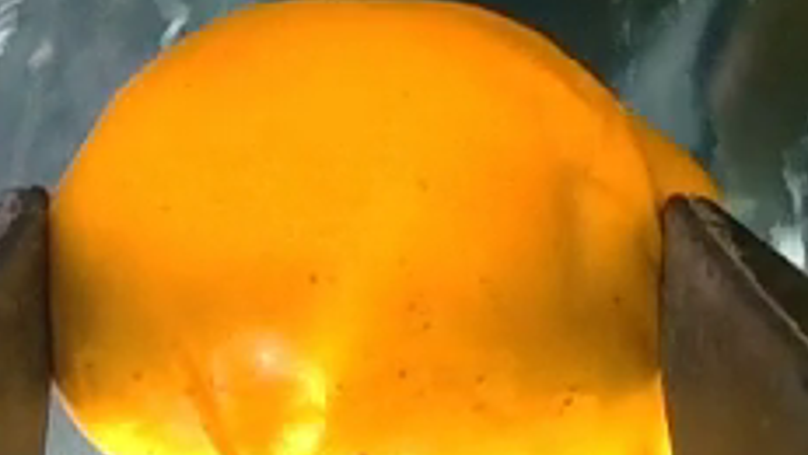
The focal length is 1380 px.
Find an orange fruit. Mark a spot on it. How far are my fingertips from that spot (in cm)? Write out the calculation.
Where the fingertips would meet: pixel (364, 225), depth ≈ 14.9 cm
Orange fruit: pixel (355, 232), depth ≈ 12.8 cm
Forward = object depth - fingertip depth = 12.8 - 14.9 = -2.1 cm
Right of the fingertips ≈ -0.1 cm
Down from the fingertips ≈ -0.2 cm
Total distance = √(forward² + right² + down²) = √((-2.1)² + (-0.1)² + (-0.2)²) = 2.1 cm
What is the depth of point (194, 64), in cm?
14.1
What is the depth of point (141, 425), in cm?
13.2
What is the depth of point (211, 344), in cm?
12.8
